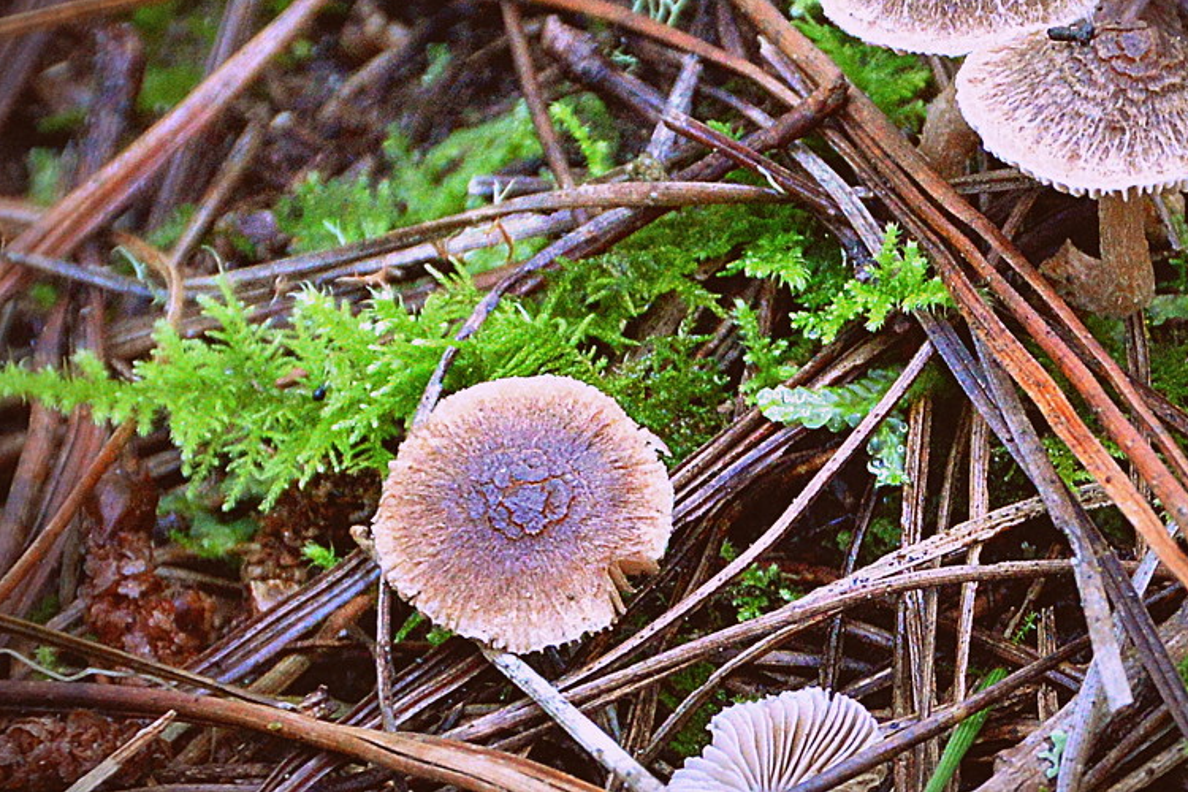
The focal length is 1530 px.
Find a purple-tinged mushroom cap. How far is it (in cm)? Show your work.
Location: (523, 512)
Opposite edges: (377, 561), (659, 464)
Size in the image = √((659 - 377)² + (561 - 464)²) = 298 px
Physical size ≈ 2.1 cm
Distance = focal length · physical size / size in the image = 1530 · 2.1 / 298 = 10.8 cm
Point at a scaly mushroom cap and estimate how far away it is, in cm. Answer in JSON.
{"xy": [1119, 110], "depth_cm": 10.4}
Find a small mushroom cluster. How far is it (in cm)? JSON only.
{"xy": [1055, 59], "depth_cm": 10.7}
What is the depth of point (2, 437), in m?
0.12
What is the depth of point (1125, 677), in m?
0.10
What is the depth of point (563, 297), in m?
0.12
